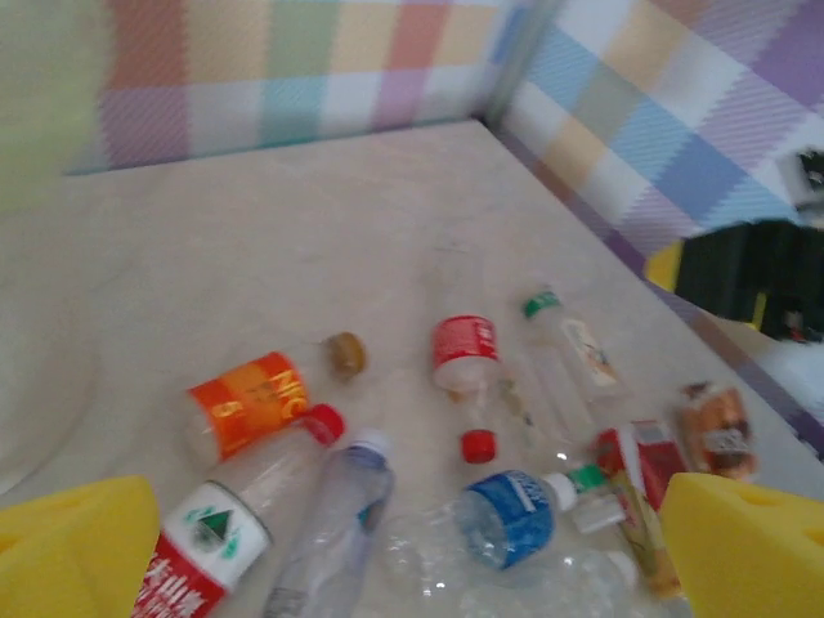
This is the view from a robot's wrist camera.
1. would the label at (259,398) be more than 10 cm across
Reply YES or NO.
NO
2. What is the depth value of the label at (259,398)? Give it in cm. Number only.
36.2
